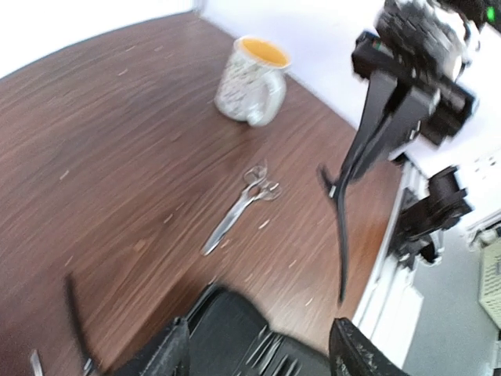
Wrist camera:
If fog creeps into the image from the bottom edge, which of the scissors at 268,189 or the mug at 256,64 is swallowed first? The scissors.
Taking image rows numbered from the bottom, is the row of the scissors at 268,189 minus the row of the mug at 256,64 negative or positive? Negative.
